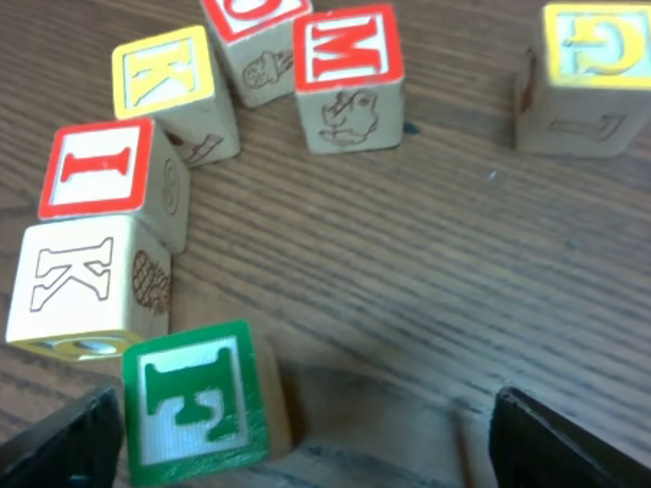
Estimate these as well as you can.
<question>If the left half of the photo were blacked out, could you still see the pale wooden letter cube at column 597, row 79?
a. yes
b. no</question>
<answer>a. yes</answer>
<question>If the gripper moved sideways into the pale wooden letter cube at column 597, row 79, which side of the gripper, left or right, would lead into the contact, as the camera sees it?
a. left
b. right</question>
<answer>b. right</answer>
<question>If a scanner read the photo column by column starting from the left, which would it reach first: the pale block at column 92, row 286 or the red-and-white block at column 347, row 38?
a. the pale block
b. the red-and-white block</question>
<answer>a. the pale block</answer>
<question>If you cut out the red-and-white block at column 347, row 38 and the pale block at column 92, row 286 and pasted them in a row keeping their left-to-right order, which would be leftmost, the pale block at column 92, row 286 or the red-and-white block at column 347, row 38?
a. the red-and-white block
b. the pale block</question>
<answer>b. the pale block</answer>
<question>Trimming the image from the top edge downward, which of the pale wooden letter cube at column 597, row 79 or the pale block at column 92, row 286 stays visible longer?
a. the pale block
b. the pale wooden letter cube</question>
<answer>a. the pale block</answer>
